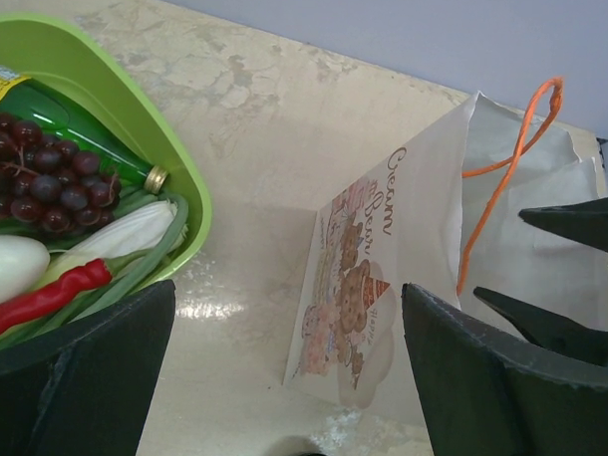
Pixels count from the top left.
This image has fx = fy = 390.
Tell me how much more distant the spot at x=433, y=69 is than the spot at x=287, y=233. Answer in a sentence. Seen from the camera, the spot at x=433, y=69 lies further off than the spot at x=287, y=233 by about 13.2cm.
What's the distance from my viewpoint to the spot at x=331, y=228? Answer in a sentence. Seen from the camera, the spot at x=331, y=228 lies at a depth of 42.4cm.
I want to know how far the spot at x=419, y=283 is from the camera. Answer in a sentence. In camera coordinates, the spot at x=419, y=283 has a depth of 23.7cm.
Please determine whether the spot at x=364, y=387 is closer to the camera than the spot at x=522, y=423. Write 1 for yes and 0 for no. 0
In this picture, how far from the camera is the spot at x=501, y=351? Answer in a sentence. The distance between the lens and the spot at x=501, y=351 is 8.2cm.
Give the 3D distance separating the spot at x=364, y=387 and the spot at x=433, y=69. Answer in a sentence. The Euclidean distance from the spot at x=364, y=387 to the spot at x=433, y=69 measures 51.4cm.
Any idea how far the spot at x=501, y=351 is from the spot at x=331, y=228? Answer in a sentence. The spot at x=501, y=351 and the spot at x=331, y=228 are 34.3cm apart.
